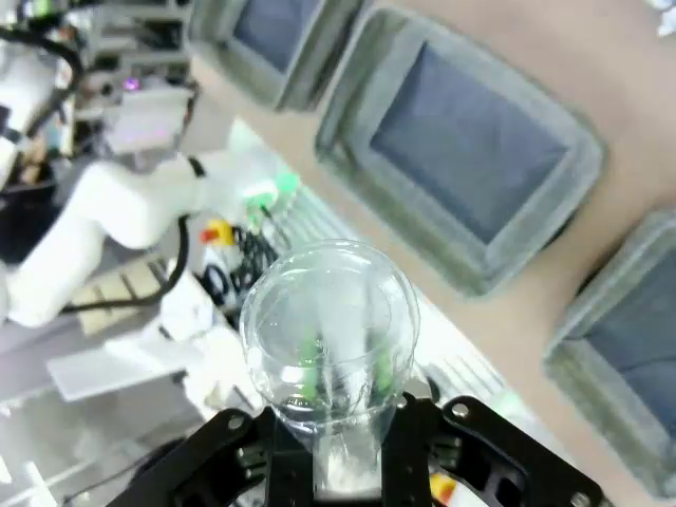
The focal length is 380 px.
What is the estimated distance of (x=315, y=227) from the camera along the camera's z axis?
2.687 feet

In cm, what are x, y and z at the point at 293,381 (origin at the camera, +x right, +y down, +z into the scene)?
(-1.1, 3.1, 9.7)

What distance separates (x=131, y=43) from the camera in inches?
67.72

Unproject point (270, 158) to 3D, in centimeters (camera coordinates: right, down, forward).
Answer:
(-14.6, -23.0, 83.8)

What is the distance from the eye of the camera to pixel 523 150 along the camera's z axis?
1.235 feet

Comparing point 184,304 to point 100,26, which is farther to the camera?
point 100,26

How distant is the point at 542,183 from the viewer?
374 millimetres

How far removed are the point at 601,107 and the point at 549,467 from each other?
383mm

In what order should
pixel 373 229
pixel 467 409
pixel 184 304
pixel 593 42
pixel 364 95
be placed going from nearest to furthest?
pixel 467 409, pixel 593 42, pixel 364 95, pixel 373 229, pixel 184 304

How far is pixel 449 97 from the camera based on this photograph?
410mm

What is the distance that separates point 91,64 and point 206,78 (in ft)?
4.771

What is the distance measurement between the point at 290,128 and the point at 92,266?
43.9 cm

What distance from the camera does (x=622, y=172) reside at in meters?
0.314

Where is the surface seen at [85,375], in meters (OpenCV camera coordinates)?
(-0.620, 0.281, 0.785)

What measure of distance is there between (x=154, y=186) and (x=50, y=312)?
0.310 metres

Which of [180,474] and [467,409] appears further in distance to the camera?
[467,409]

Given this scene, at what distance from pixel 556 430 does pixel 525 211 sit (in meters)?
0.313

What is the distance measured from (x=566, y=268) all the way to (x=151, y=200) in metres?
0.621

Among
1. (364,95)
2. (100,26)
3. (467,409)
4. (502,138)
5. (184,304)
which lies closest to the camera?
(467,409)

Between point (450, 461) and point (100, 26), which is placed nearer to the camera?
point (450, 461)

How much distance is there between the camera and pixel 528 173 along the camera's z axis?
0.380 m

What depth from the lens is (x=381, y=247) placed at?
0.553 m

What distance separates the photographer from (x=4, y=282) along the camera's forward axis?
19.68 inches
